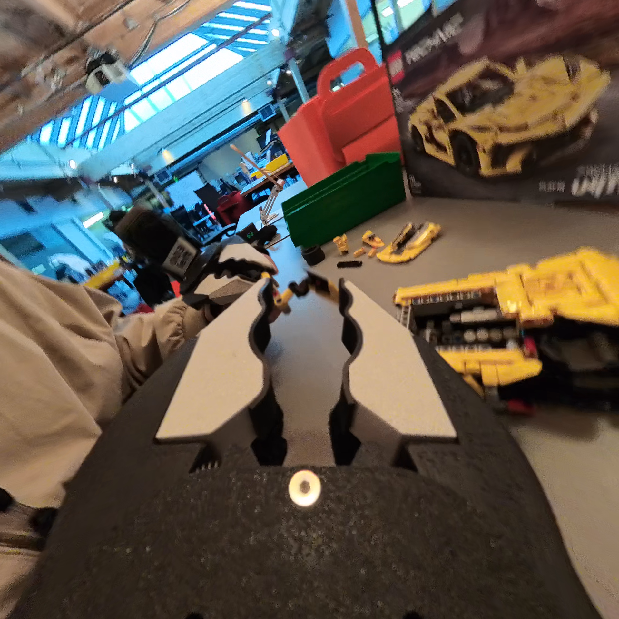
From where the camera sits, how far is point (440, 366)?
0.08m

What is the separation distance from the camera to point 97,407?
328 mm

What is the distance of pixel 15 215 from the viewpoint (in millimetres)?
4790

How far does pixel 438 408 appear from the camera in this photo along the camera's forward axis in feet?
0.23

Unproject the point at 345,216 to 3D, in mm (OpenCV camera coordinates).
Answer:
(84, -214, 598)

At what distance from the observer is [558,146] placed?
308 millimetres

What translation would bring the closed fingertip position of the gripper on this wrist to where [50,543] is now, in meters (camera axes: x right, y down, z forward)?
(-0.045, 0.057, -0.106)

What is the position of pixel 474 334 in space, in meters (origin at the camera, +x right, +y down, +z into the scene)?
(0.124, 0.019, 0.196)

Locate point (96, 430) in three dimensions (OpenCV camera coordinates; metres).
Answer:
(-0.236, 0.134, 0.288)

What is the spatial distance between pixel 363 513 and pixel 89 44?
574.8cm

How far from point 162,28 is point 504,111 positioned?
556.9 cm

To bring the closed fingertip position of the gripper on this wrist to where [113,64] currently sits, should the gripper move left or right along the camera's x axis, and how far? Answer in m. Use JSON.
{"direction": "left", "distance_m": 2.565}

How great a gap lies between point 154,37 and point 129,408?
5846 mm

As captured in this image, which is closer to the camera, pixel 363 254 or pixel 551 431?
pixel 551 431

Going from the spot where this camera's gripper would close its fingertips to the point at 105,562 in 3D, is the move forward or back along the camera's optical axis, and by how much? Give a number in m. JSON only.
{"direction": "back", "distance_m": 0.111}

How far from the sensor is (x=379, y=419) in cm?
6.6

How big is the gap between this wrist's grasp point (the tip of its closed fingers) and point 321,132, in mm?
733

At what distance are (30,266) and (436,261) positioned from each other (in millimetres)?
6945

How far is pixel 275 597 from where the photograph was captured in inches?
1.49

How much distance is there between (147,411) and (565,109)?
463 millimetres

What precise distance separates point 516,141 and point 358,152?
0.47 metres

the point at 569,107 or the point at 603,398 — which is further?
the point at 569,107

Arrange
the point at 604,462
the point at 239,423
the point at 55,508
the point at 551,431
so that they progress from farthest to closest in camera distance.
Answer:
the point at 55,508
the point at 551,431
the point at 604,462
the point at 239,423

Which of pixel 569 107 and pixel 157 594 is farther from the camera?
pixel 569 107

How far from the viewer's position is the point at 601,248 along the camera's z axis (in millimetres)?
255

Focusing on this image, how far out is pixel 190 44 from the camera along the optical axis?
4.66 metres

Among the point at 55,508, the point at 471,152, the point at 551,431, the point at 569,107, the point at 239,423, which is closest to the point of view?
the point at 239,423
